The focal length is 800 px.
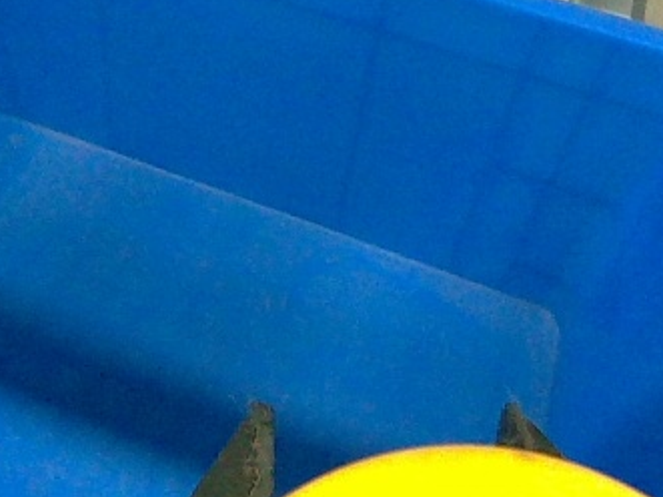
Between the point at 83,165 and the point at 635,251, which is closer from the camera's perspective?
the point at 635,251

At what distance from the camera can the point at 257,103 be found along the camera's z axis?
39.3 centimetres

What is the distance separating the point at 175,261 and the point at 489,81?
0.588 ft

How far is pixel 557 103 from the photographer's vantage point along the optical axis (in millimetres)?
337

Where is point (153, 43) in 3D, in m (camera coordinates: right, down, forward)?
(-0.087, -0.099, 0.388)

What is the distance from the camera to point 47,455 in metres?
0.335

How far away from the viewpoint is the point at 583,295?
0.382 m

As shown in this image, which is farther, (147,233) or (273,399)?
(147,233)

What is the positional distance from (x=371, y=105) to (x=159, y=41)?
0.108 meters

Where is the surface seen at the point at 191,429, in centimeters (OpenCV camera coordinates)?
(-6.3, 8.1, 35.2)

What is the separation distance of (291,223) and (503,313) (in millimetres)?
121

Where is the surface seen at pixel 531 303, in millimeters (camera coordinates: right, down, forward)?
(103, 29, 418)

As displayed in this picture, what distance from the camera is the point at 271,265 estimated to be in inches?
16.34

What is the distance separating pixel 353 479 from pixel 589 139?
29.6 centimetres

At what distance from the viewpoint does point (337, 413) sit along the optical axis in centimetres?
36.6

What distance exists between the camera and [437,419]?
37.0 cm

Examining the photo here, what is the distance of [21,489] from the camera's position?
32.3 centimetres

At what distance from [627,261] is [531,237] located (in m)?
0.065

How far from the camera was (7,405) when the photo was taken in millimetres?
347

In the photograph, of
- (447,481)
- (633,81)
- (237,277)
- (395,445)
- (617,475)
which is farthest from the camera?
(237,277)

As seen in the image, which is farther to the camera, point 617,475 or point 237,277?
point 237,277

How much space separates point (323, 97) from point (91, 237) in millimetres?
142

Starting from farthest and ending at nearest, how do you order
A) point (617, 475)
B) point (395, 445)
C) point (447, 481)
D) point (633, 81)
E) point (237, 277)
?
point (237, 277) → point (395, 445) → point (633, 81) → point (617, 475) → point (447, 481)
